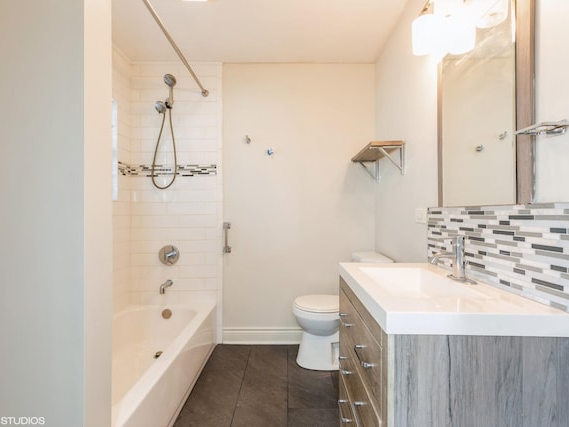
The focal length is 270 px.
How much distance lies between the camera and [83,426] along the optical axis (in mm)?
873

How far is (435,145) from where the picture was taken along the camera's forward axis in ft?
4.67

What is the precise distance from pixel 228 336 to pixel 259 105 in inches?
83.1

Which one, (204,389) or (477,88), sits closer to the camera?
(477,88)

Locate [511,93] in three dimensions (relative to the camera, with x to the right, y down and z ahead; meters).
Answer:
(0.78, -0.41, 0.92)

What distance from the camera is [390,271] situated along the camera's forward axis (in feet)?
4.18

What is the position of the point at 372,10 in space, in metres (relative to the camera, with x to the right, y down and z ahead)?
(0.59, -1.36, 1.78)

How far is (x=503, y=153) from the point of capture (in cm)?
96

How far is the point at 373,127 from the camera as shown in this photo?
2403mm

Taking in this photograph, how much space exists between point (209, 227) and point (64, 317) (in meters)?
1.57

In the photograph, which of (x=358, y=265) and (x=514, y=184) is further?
(x=358, y=265)

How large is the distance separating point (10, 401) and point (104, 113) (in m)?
1.03

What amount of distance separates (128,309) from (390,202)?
233 cm

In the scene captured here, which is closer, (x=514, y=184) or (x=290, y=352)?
(x=514, y=184)

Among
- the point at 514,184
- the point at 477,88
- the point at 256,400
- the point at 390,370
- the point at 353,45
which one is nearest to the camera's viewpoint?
the point at 390,370

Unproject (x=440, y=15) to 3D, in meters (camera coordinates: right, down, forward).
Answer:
(0.75, -0.95, 1.28)

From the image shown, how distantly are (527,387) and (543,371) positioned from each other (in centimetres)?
6

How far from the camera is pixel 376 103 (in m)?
2.36

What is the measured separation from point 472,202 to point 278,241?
159cm

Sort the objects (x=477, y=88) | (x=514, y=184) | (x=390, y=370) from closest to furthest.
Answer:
(x=390, y=370)
(x=514, y=184)
(x=477, y=88)

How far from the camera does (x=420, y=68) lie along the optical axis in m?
1.57

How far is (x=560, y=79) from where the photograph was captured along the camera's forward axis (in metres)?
0.76

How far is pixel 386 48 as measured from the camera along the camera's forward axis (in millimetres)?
2122
